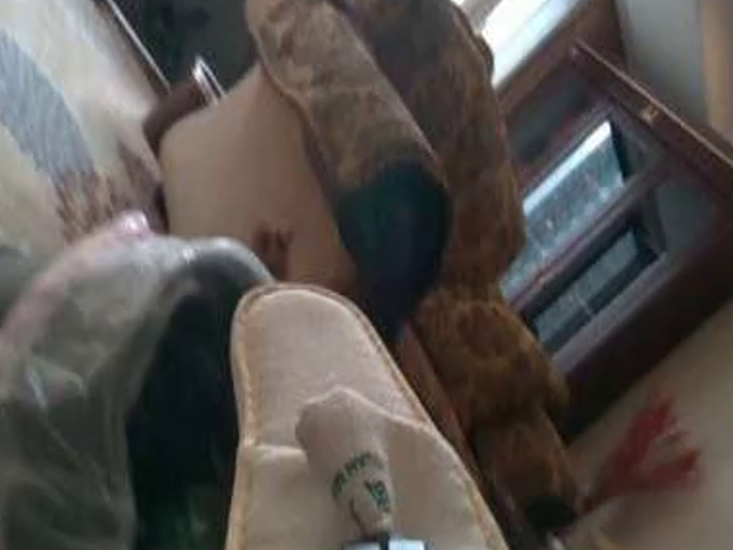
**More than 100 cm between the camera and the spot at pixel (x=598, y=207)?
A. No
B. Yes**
B

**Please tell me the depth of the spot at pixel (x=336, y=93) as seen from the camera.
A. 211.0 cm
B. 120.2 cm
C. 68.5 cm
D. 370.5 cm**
B

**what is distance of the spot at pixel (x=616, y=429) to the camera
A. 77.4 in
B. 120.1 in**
B

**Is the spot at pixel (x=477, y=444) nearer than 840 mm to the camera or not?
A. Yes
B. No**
B

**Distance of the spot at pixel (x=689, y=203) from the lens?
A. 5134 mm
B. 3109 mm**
B

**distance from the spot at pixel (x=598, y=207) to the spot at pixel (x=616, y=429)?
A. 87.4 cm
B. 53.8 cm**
A

